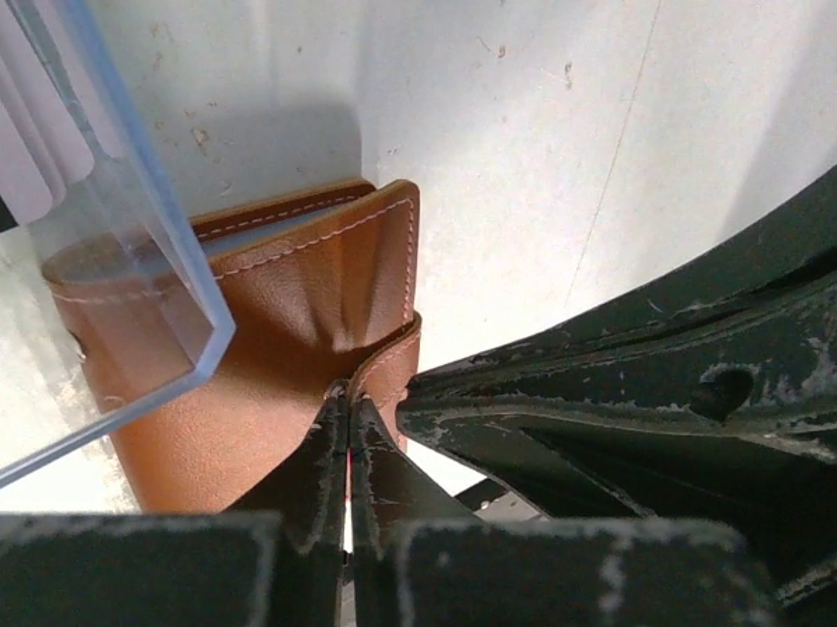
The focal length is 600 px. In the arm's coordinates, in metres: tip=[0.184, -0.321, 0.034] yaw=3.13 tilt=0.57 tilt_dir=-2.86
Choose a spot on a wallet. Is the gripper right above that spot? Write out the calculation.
Wallet: at (310, 251)
Where the gripper would land: (302, 354)
Error right in the picture ≈ -0.003 m
Error up in the picture ≈ 0.043 m
Picture right, in the arm's axes = (cos(yaw), sin(yaw)) = (cos(3.13), sin(3.13)) = (-1.000, 0.012)
Picture up, in the arm's axes = (-sin(yaw), cos(yaw)) = (-0.012, -1.000)
Move = error right × picture right + error up × picture up = -0.003 × (-1.000, 0.012) + 0.043 × (-0.012, -1.000) = (0.002, -0.043) m
Goal = tip + move = (0.184, -0.321) + (0.002, -0.043) = (0.186, -0.364) m
Distance to move = √(0.002² + (-0.043)²) = 0.043 m
Lined up (within 0.02 m)? 0.043 ≥ 0.02, so no
